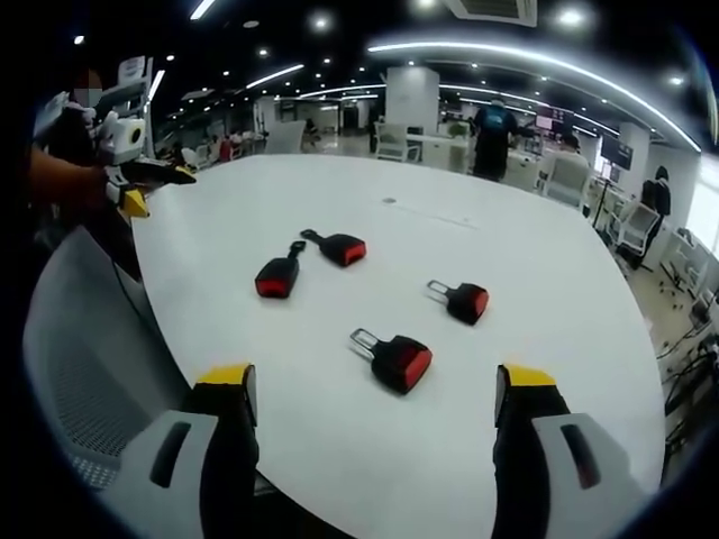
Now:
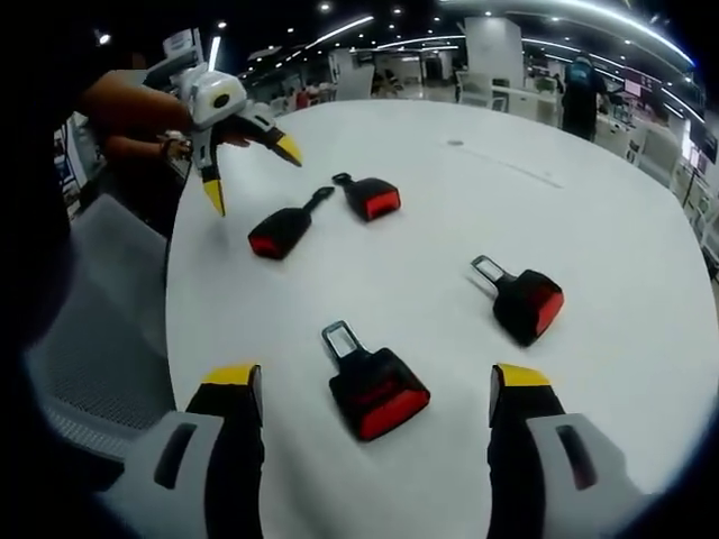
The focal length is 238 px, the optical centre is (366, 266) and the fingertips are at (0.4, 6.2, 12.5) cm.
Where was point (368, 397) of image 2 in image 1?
[401, 360]
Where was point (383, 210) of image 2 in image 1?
[355, 257]
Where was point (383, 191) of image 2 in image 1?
[355, 244]
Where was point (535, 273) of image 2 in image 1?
[467, 284]
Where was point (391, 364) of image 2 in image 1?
[406, 340]
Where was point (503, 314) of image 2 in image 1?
[454, 310]
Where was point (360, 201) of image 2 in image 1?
[338, 251]
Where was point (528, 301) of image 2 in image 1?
[468, 300]
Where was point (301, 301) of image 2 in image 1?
[317, 324]
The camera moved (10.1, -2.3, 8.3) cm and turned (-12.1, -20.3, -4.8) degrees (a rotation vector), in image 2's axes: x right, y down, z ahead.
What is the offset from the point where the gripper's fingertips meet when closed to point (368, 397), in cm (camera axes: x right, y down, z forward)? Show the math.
Match in image 1: (401, 360)
Lens distortion: large, but it mostly cancels out here
Without the rotation = (401, 360) rotated by (12.1, 20.3, 4.8) degrees = (484, 319)
Shift in x = 484 - 368 = 116 px
Pixels from centre = 484 - 366 = 118 px
Depth = (focal length × move right - pixels from centre × move ahead) / shift = (238 × 10.1 - 118 × 8.3) / 116 = (2403.8 - 979.4) / 116 = 1424.4 / 116 = 12.3 cm
Right of the camera ≈ 0.1 cm
Down from the camera ≈ 7.6 cm
Offset = (right, down, depth) - fingertips = (0.1, 7.6, 12.3) - (0.4, 6.2, 12.5) = (-0.3, 1.4, -0.2) cm
Is that point where the fingertips would close? maybe
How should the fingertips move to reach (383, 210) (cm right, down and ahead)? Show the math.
Match in image 1: (355, 257)
Lens distortion: small
Without the rotation = (355, 257) rotated by (12.1, 20.3, 4.8) degrees = (446, 206)
Shift in x = 446 - 383 = 63 px
Pixels from centre = 446 - 366 = 80 px
Depth = (focal length × move right - pixels from centre × move ahead) / shift = (238 × 10.1 - 80 × 8.3) / 63 = (2403.8 - 664) / 63 = 1739.8 / 63 = 27.6 cm
Right of the camera ≈ 2.0 cm
Down from the camera ≈ -6.7 cm
Offset = (right, down, depth) - fingertips = (2.0, -6.7, 27.6) - (0.4, 6.2, 12.5) = (1.6, -12.9, 15.1) cm
Is that point where the fingertips would close? no
